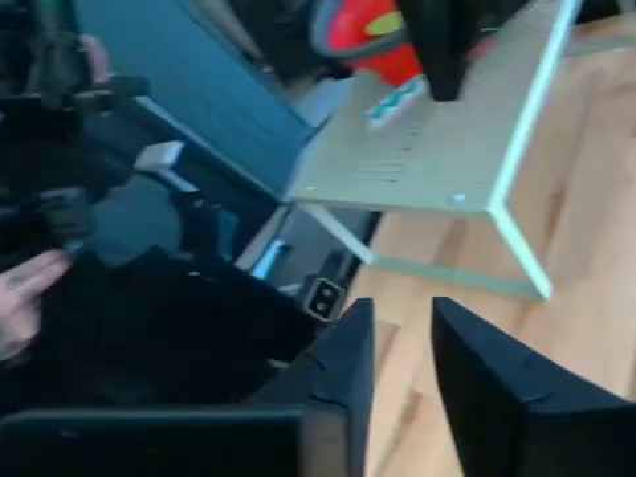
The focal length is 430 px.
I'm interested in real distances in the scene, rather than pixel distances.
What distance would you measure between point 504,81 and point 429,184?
0.338 feet

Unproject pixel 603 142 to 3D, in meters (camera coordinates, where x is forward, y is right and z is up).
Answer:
(0.403, 0.290, 0.098)

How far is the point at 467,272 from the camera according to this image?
0.438m

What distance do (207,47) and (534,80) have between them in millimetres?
2106

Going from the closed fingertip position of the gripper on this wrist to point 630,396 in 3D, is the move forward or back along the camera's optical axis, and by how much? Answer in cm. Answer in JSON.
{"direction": "forward", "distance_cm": 18.4}

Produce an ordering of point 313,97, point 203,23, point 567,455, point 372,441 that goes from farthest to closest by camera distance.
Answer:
1. point 313,97
2. point 203,23
3. point 372,441
4. point 567,455

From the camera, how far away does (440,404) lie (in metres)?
0.388

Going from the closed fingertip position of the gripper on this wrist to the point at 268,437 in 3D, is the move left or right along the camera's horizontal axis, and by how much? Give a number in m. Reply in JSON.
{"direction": "left", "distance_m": 0.027}

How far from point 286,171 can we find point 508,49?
2.142m

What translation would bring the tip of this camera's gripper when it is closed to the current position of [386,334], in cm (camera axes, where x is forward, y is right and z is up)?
(36.4, 5.3, -8.8)

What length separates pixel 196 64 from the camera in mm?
2080

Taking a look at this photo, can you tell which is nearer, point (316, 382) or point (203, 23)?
point (316, 382)

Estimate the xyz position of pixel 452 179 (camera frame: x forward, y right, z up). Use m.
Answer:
(0.310, 0.100, 0.044)

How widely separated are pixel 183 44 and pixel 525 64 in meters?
2.029

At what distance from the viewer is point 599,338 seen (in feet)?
1.062

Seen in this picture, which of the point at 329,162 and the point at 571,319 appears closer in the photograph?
the point at 571,319

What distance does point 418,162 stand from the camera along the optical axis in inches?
13.57

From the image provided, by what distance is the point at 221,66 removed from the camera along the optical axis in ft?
7.153

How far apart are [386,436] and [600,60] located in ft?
1.554

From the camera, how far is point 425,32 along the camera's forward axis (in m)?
0.174

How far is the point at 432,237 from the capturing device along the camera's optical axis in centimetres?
49.5

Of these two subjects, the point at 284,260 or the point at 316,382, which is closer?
the point at 316,382

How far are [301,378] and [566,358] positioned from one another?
349mm

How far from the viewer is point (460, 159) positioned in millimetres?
315

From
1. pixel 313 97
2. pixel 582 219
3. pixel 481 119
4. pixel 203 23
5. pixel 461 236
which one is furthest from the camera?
pixel 313 97

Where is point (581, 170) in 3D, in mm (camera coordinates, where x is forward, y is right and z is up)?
(405, 266, 69)

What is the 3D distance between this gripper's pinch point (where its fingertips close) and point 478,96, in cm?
28.5
